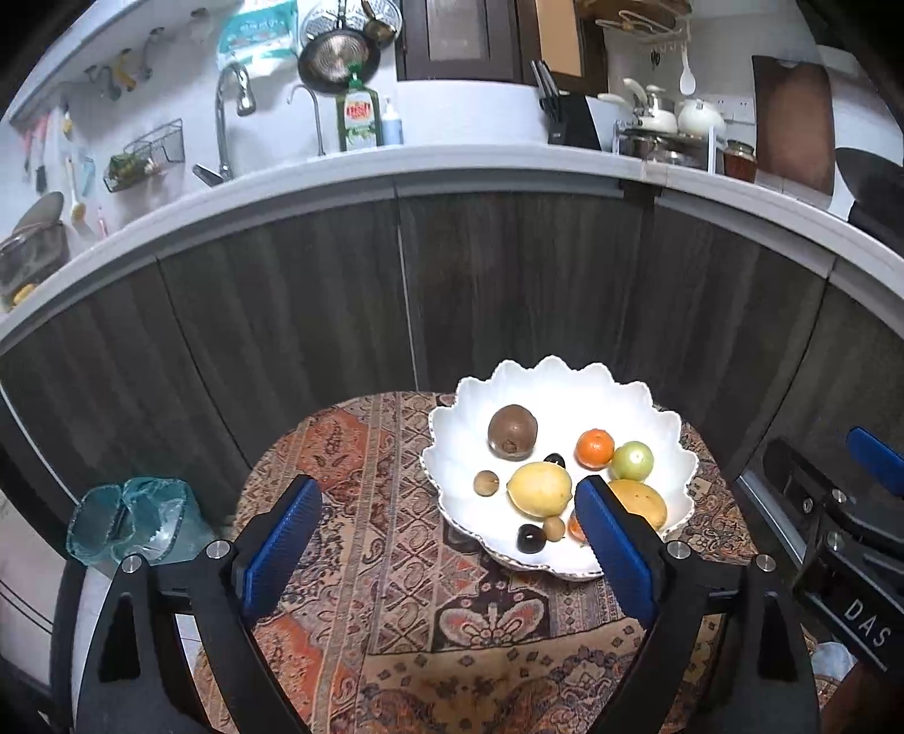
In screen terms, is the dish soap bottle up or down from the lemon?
up
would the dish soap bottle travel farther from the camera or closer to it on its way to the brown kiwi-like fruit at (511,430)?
closer
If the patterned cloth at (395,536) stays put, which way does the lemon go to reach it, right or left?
left
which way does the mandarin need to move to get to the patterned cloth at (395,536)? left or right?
left
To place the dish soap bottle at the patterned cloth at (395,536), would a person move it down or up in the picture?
down
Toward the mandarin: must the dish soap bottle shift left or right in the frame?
right
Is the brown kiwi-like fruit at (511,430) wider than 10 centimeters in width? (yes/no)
no
